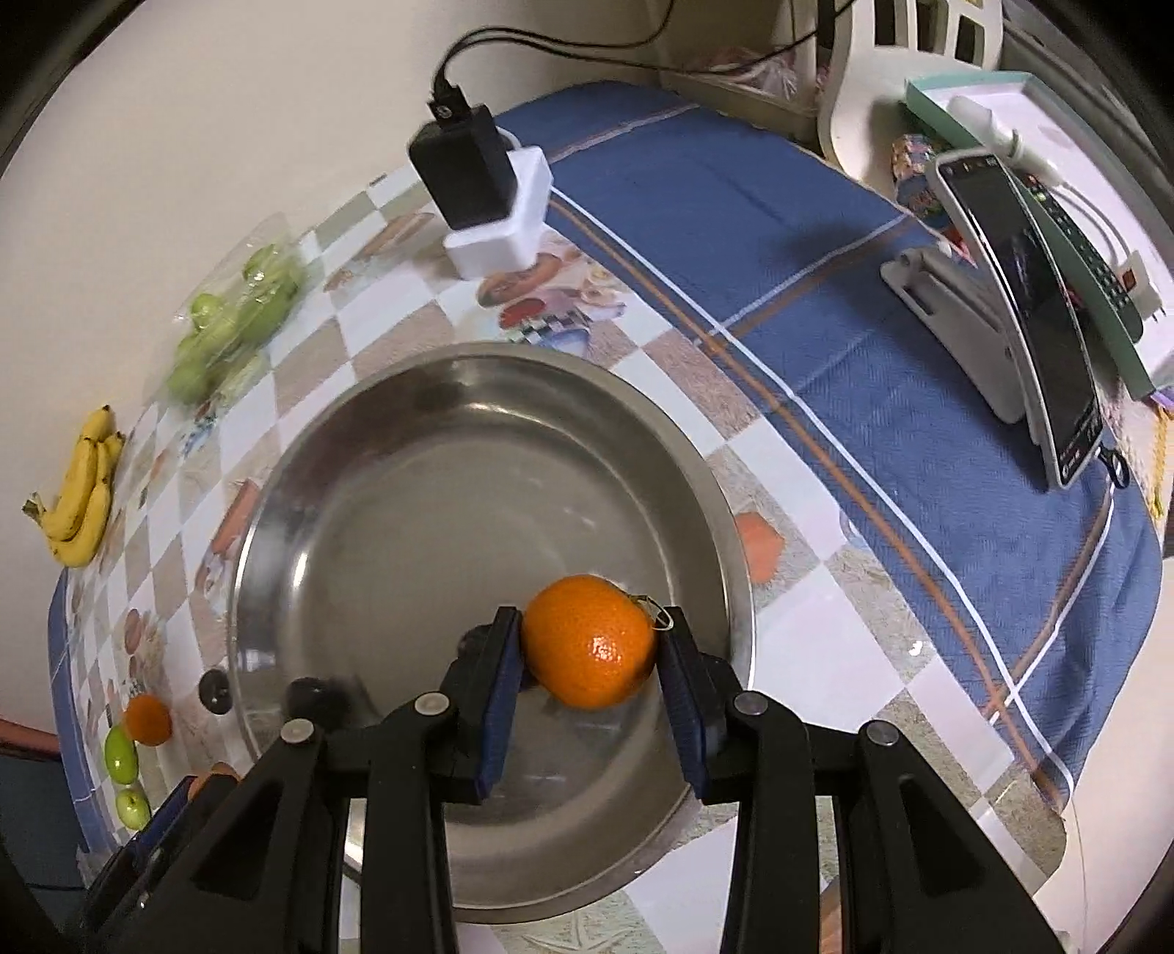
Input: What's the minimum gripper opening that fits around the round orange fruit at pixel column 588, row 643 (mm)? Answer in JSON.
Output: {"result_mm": 35}
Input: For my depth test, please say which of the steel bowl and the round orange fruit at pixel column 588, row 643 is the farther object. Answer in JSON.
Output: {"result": "steel bowl"}
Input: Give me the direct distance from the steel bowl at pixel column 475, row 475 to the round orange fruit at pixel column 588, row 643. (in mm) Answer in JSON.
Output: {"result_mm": 114}
